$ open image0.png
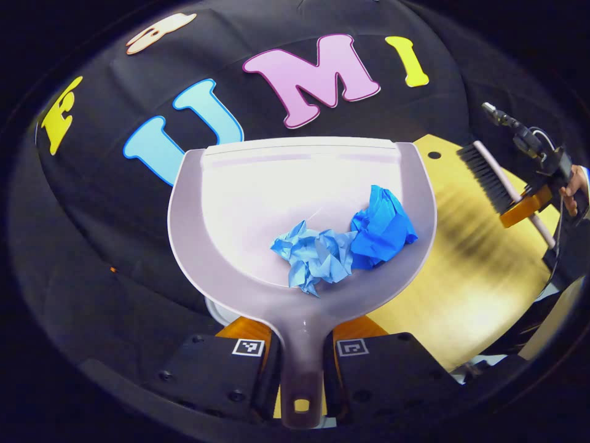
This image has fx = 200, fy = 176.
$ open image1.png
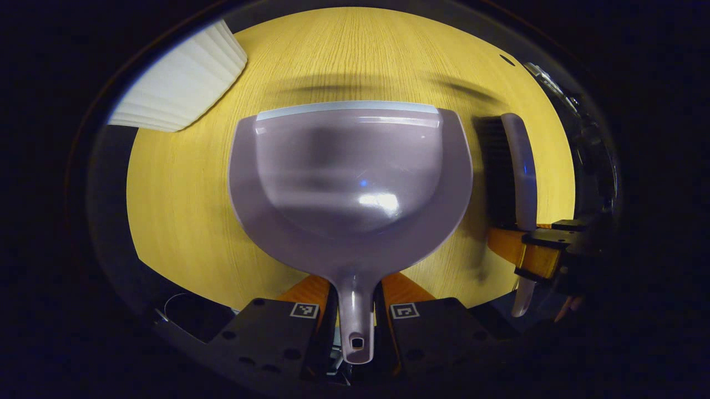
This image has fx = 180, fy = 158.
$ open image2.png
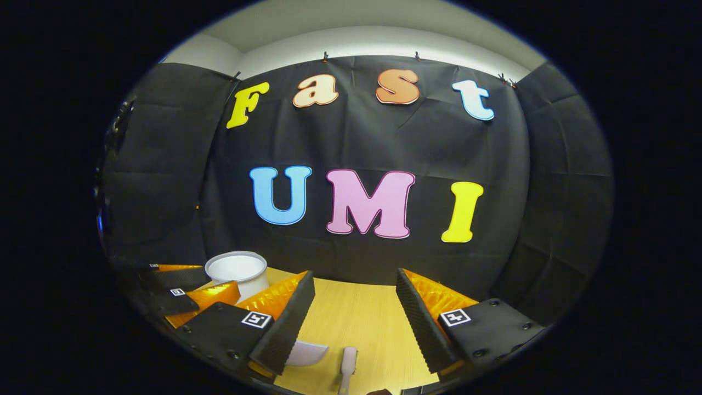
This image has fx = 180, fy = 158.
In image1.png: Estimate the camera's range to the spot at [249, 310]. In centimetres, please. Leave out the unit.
5.9
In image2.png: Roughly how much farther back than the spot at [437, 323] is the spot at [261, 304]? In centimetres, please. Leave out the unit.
2.0
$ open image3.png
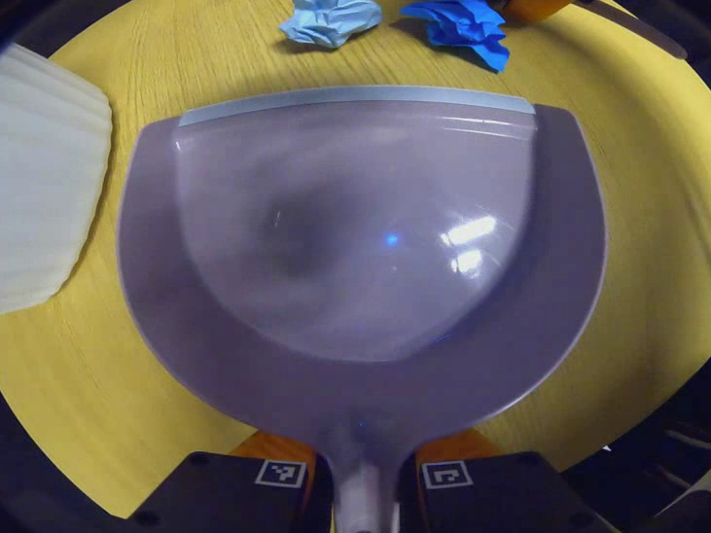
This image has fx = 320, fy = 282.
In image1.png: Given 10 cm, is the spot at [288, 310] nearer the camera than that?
yes
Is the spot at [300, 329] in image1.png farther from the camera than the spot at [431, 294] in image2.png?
no
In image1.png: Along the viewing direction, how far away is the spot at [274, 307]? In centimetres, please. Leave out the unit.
6.6
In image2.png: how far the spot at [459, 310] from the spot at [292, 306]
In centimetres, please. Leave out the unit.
9.8
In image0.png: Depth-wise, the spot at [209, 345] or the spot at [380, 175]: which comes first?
spot at [209, 345]
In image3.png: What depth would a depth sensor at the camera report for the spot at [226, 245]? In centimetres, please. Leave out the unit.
13.2
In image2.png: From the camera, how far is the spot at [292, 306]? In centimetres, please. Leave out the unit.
8.9
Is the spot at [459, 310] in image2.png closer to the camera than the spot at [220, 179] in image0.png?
yes
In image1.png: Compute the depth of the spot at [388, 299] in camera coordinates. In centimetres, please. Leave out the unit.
8.0
